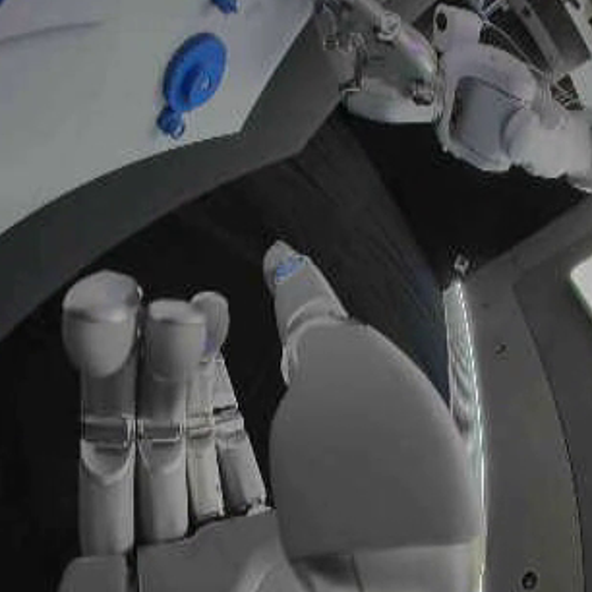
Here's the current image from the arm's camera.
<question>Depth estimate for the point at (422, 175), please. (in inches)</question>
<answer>97.4</answer>
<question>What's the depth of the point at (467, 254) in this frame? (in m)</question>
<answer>2.560</answer>
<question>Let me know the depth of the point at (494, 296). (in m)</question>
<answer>2.152</answer>
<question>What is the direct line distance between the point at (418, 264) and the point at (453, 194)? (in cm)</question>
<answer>71.5</answer>
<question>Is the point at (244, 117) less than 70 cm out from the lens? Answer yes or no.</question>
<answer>yes</answer>
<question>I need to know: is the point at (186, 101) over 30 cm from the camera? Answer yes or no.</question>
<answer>no</answer>
